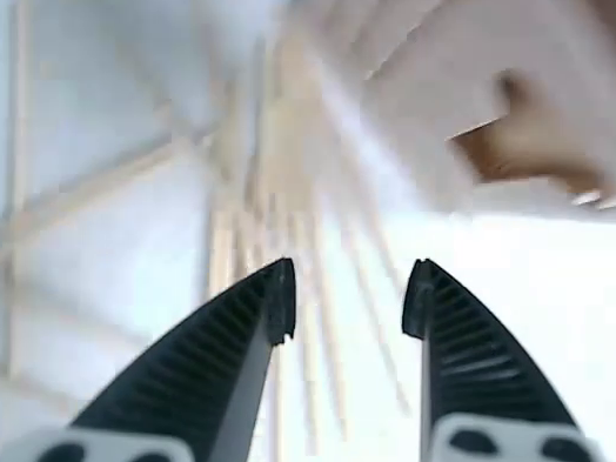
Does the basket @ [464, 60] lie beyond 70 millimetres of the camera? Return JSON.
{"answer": true}
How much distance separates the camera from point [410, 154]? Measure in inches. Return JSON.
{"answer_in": 8.5}
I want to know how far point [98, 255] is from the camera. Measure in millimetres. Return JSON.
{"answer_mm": 243}
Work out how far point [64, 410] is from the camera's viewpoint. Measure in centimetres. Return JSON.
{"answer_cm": 24.0}
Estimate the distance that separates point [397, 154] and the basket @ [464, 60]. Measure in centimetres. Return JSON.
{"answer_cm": 9.1}
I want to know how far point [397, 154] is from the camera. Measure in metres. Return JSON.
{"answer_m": 0.227}
